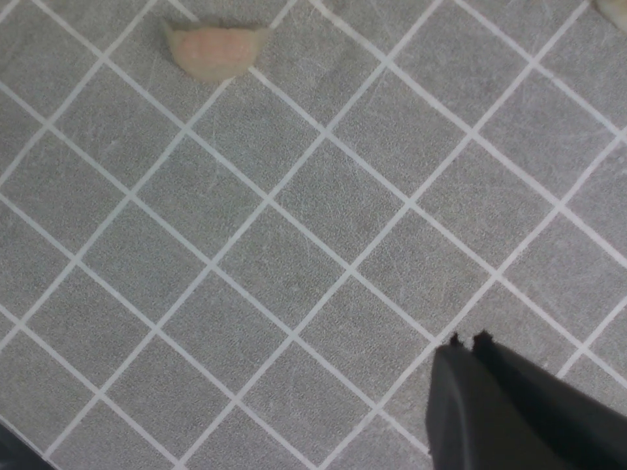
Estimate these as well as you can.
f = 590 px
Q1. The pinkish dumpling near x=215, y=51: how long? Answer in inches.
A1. Physically, the pinkish dumpling near x=215, y=51 is about 1.5 in in length.

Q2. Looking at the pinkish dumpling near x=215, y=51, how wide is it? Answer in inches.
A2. The width of the pinkish dumpling near x=215, y=51 is 0.9 in.

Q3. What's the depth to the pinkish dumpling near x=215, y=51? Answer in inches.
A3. In camera coordinates, the pinkish dumpling near x=215, y=51 has a depth of 9.7 in.

